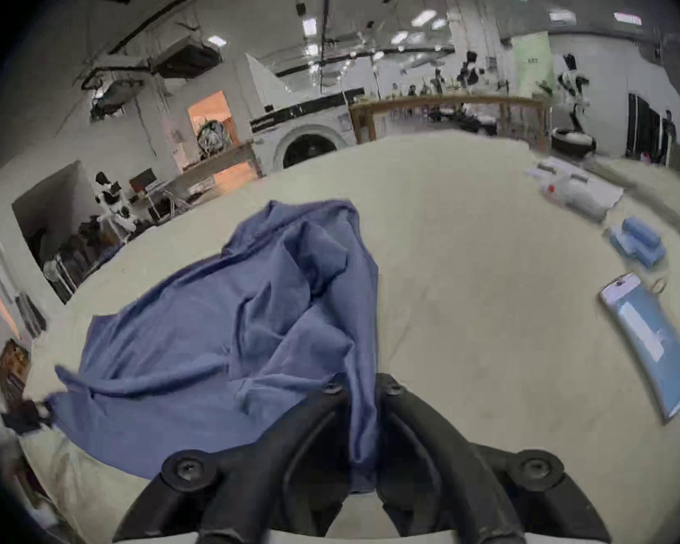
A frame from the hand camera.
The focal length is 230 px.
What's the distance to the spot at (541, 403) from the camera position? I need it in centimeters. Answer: Roughly 10.2 centimeters from the viewpoint.
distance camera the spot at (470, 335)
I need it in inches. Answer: Looks like 6.5 inches.
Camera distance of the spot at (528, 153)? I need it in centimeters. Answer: The camera is 44.6 centimeters from the spot at (528, 153).
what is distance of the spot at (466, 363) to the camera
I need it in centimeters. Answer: Close to 14.8 centimeters.
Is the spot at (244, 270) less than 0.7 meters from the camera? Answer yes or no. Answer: Yes.
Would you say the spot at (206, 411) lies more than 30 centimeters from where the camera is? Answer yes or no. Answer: No.
